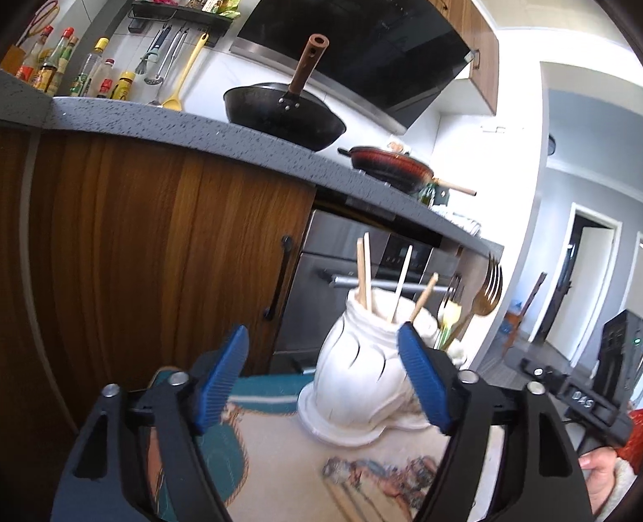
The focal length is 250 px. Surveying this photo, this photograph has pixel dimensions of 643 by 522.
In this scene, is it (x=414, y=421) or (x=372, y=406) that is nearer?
(x=372, y=406)

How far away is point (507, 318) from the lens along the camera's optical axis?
1.898 m

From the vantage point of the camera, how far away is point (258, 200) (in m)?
0.362

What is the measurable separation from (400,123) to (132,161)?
1.157 meters

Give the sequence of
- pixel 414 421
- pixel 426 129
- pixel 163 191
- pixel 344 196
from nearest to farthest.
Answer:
pixel 414 421 < pixel 163 191 < pixel 344 196 < pixel 426 129

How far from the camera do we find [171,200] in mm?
292

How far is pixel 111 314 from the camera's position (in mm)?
283

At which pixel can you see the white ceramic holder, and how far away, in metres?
(361,364), 0.182 metres

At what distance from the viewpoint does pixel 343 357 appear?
0.192 m

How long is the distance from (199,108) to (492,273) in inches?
36.43

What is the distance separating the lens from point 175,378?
0.223ft

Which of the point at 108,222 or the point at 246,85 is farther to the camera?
the point at 246,85

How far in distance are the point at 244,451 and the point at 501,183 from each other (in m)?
1.379

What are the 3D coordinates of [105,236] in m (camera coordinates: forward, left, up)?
(0.251, 0.295, 0.034)

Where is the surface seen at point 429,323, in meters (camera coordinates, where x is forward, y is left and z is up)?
(0.202, -0.094, -0.054)

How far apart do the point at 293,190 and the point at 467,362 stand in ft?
3.903

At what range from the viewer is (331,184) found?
15.12 inches

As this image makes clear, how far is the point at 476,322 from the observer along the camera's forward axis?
104.8 cm
